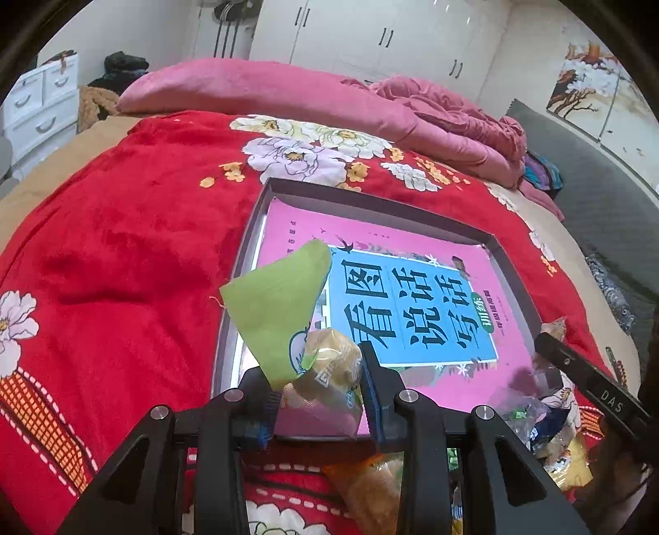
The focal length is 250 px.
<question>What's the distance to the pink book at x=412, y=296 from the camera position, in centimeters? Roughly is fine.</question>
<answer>22 cm</answer>
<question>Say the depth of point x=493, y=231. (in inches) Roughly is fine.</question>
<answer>13 in</answer>
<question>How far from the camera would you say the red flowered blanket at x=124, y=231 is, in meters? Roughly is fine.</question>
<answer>0.17 m</answer>
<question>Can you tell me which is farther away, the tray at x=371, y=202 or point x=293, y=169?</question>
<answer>Point x=293, y=169</answer>
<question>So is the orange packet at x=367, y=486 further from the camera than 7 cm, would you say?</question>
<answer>Yes</answer>
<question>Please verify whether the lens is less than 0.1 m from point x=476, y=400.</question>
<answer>No</answer>
